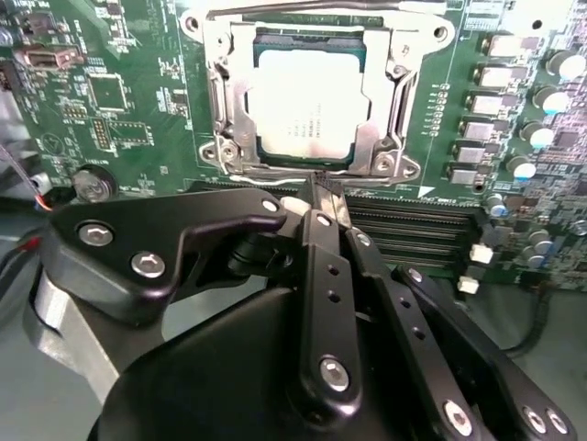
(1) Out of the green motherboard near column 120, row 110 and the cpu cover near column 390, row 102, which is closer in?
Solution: Between the green motherboard near column 120, row 110 and the cpu cover near column 390, row 102, the one that comes first in depth is the cpu cover.
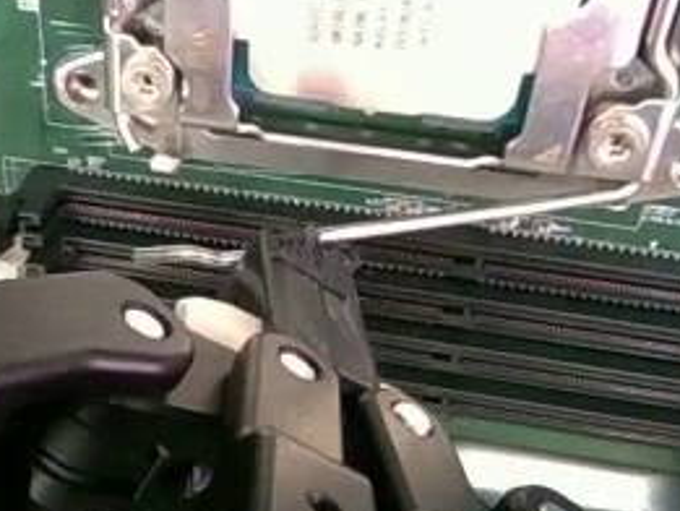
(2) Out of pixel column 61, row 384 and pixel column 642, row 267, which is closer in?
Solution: Between pixel column 61, row 384 and pixel column 642, row 267, the one that comes first in depth is pixel column 61, row 384.
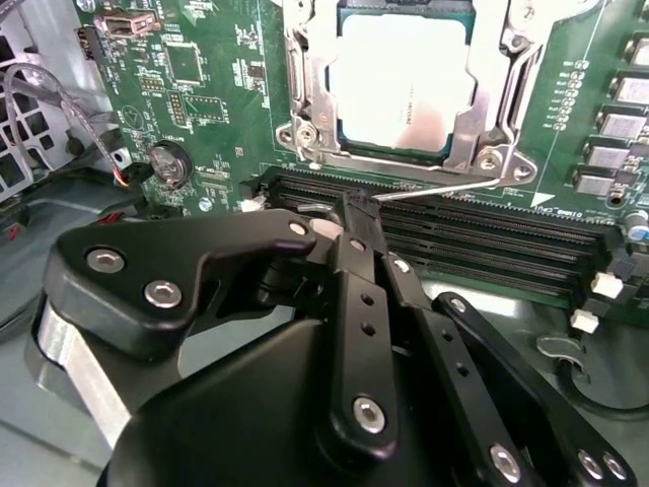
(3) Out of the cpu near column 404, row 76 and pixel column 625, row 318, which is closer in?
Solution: Between the cpu near column 404, row 76 and pixel column 625, row 318, the one that comes first in depth is the cpu near column 404, row 76.
